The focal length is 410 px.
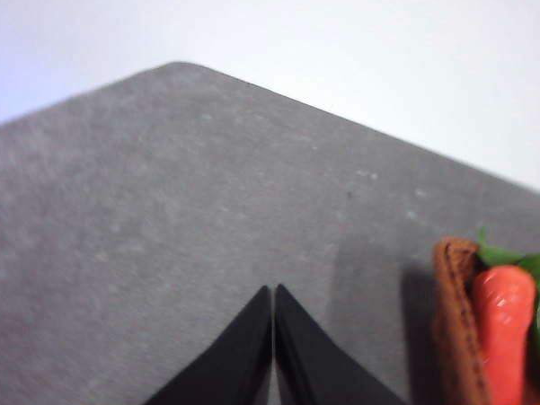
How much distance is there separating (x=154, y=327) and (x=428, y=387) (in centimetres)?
19.0

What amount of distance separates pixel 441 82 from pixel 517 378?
54.6 cm

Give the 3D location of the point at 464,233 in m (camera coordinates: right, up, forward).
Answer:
(0.237, -0.038, 0.497)

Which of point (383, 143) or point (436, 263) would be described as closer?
point (436, 263)

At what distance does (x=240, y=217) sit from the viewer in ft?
1.273

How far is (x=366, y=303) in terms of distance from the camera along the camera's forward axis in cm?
33.8

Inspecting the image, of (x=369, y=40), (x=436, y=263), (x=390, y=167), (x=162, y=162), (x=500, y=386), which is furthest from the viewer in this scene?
(x=369, y=40)

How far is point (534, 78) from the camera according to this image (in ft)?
2.141

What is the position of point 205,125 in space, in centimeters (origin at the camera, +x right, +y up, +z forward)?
(-8.6, 10.3, 54.2)

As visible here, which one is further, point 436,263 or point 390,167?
point 390,167

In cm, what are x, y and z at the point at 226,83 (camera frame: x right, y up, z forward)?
(-7.7, 21.5, 73.3)

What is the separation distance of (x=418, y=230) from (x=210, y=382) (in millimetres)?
434

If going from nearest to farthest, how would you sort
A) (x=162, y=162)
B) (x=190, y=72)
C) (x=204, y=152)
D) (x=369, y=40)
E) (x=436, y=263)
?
(x=436, y=263) → (x=162, y=162) → (x=204, y=152) → (x=369, y=40) → (x=190, y=72)

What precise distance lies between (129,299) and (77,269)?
0.140ft

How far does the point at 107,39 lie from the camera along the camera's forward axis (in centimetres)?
76.3

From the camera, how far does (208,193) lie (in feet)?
1.335

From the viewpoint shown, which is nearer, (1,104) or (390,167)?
(390,167)

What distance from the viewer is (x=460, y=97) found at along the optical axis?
0.688 metres

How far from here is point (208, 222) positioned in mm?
368

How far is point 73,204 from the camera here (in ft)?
1.101

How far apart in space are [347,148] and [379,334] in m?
0.365

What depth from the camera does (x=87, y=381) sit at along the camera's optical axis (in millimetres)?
221

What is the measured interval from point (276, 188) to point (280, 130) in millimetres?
178
